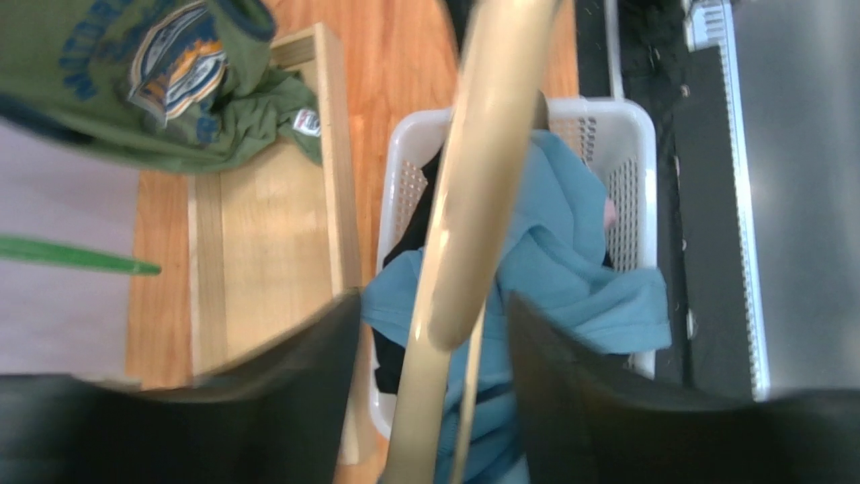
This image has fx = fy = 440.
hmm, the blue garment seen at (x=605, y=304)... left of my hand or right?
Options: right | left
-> right
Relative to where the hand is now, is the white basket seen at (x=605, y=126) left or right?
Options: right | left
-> right
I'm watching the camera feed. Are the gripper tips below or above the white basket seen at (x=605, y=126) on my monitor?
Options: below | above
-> below
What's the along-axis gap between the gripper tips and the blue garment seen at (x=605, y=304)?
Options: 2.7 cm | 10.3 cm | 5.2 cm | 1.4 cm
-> 10.3 cm
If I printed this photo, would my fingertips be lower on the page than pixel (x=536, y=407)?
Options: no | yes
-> no
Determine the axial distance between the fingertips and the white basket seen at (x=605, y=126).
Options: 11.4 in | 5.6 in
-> 11.4 in
